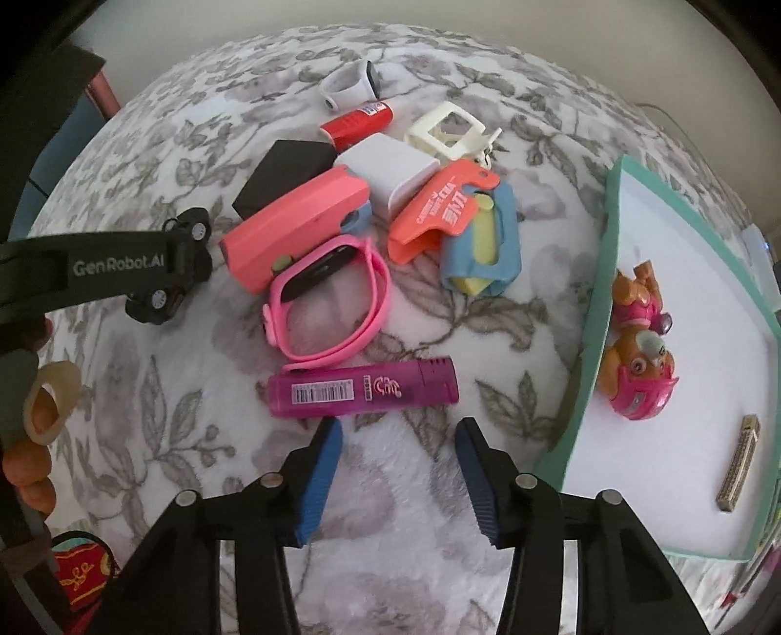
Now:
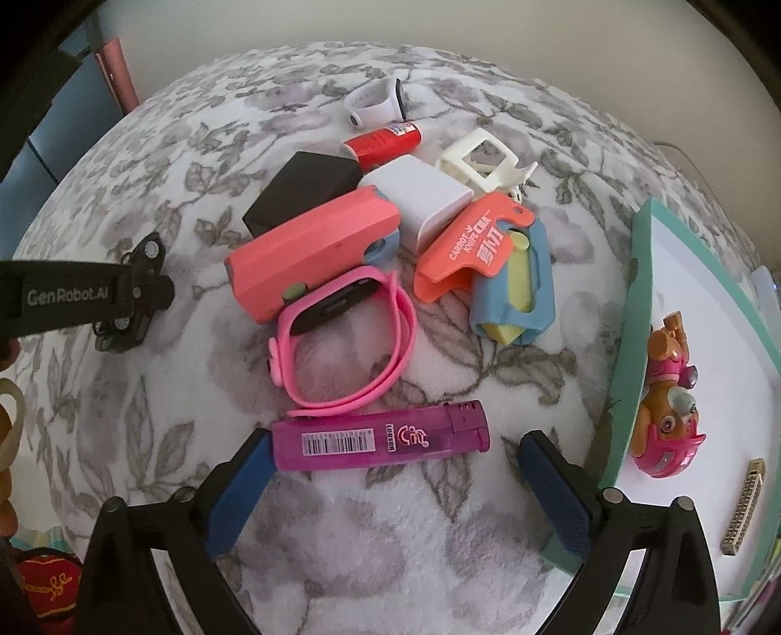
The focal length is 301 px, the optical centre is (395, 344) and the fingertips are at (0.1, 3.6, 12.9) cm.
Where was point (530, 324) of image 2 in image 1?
[495, 275]
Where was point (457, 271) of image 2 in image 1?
[424, 233]
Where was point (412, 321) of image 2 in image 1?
[387, 280]
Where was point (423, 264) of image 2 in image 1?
[394, 230]
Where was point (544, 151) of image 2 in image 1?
[513, 117]
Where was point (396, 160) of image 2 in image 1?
[367, 138]
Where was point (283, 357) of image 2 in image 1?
[276, 321]
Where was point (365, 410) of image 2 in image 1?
[348, 362]
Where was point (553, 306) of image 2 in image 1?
[519, 259]
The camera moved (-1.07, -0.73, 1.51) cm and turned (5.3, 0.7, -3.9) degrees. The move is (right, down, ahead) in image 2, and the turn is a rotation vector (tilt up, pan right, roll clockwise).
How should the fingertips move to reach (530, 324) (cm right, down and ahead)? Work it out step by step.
Match in image 1: (495, 275)
Lens distortion: too large to triangulate
Estimated depth ~ 11.1 cm
Right of the camera ~ 5.3 cm
Down from the camera ~ -0.8 cm
Offset = (right, down, depth) - fingertips = (5.3, -0.8, 11.1) - (0.1, 3.6, 12.9) = (5.2, -4.4, -1.8) cm
Between the fingers? no
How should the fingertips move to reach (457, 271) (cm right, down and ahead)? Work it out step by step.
Match in image 1: (424, 233)
Lens distortion: small
Without the rotation = (424, 233) rotated by (-5.3, -0.7, 3.9) degrees = (426, 266)
Parallax in x = 426 - 457 = -31 px
Pixels from centre = 426 - 395 = 31 px
Depth = (focal length * move right - pixels from centre * move ahead) / parallax = (301 * (-1.07) - 31 * 1.51) / (-31) = (-322.07 - 46.81) / (-31) = -368.88 / (-31) = 11.9 cm
Right of the camera = (x - centre x) * depth / focal length = (457 - 395) * 11.9 / 301 = 2.5 cm
Down from the camera = (y - centre y) * depth / focal length = (271 - 344) * 11.9 / 301 = -2.9 cm
Offset = (right, down, depth) - fingertips = (2.5, -2.9, 11.9) - (0.1, 3.6, 12.9) = (2.4, -6.5, -1.0) cm
Between the fingers? no
